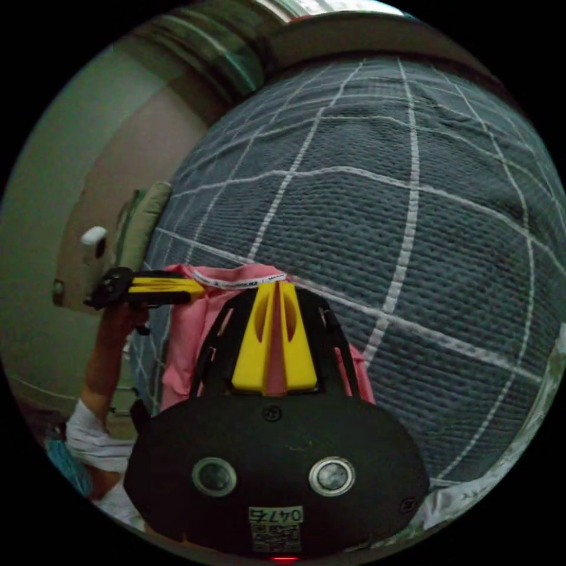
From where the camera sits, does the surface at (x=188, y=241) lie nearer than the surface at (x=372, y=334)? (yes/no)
no
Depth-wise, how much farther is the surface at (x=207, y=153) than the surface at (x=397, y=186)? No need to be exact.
37 centimeters
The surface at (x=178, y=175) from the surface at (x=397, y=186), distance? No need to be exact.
105 centimeters
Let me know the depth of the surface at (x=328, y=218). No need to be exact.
18 centimeters
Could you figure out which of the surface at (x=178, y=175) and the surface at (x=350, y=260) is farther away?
the surface at (x=178, y=175)
